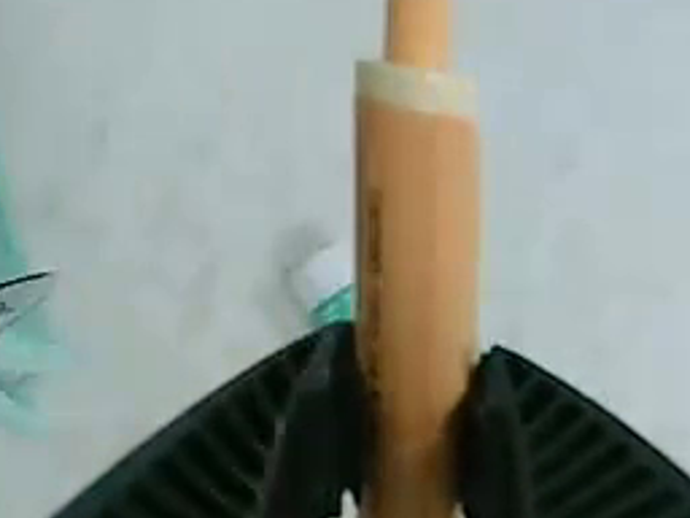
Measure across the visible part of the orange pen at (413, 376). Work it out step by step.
True span ~ 1.2 cm
Edges: (365, 376), (470, 376)
Span in the image = 470 - 365 = 105 px
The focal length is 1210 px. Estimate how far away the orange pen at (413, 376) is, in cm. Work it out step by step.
Depth = focal length * true span / span in the image = 1210 * 1.2 / 105 = 13.8 cm
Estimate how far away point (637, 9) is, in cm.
46.1
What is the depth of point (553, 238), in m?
0.428
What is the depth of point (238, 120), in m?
0.401
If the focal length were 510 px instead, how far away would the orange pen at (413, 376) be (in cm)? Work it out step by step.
Depth = focal length * true span / span in the image = 510 * 1.2 / 105 = 5.8 cm
